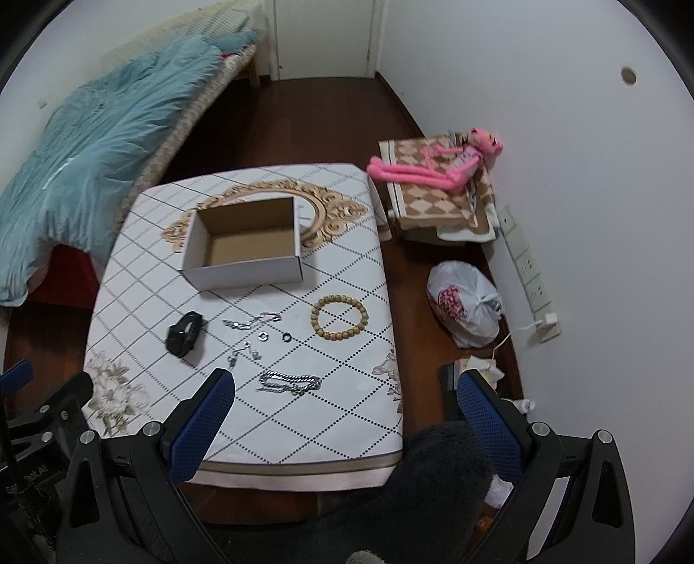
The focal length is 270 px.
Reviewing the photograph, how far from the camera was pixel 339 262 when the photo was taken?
0.437m

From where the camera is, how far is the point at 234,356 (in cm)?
35.9

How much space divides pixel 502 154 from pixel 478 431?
92.9cm

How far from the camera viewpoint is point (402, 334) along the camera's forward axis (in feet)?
2.799

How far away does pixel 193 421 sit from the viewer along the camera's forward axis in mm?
71

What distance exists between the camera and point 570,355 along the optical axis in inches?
19.79

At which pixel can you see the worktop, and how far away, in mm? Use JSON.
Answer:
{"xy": [304, 434], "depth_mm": 320}

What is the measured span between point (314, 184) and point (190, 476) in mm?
539

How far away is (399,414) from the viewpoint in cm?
33.8

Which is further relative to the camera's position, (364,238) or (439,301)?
(439,301)

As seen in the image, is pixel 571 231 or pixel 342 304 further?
pixel 571 231

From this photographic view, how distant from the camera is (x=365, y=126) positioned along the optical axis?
4.650 ft

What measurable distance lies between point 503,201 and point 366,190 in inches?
21.59

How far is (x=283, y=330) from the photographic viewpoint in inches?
15.02

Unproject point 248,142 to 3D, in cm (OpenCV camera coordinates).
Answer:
(-55.8, -88.3, 129.6)

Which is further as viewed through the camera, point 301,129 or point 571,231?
point 301,129

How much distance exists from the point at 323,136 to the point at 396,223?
87.4cm

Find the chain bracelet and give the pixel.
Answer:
(289,383)

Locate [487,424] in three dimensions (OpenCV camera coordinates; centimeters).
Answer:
(5.1, 4.7, 7.8)
